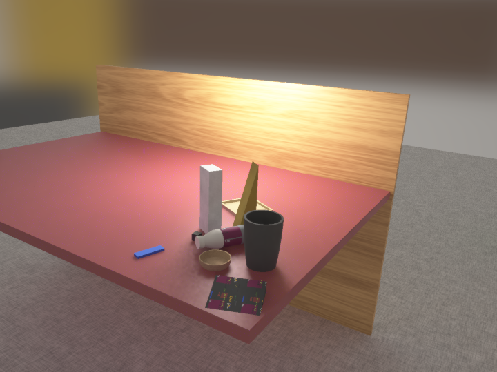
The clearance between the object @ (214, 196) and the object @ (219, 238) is 4.3 cm.
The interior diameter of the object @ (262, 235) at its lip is 7.8 cm.
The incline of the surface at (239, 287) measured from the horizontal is 16°.
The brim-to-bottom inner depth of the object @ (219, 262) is 1.6 cm.
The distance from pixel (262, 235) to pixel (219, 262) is 13.4 cm.
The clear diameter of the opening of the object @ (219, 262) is 6.8 cm.
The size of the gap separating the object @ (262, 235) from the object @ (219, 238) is 5.5 cm.
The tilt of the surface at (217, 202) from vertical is 0°.
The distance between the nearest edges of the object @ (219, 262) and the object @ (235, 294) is 5.0 cm.
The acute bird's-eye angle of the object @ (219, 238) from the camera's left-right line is 28°.
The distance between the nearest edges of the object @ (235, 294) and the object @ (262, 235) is 7.1 cm.
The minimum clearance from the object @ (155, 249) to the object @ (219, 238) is 7.3 cm.
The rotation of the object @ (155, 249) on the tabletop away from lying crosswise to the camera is 41°.
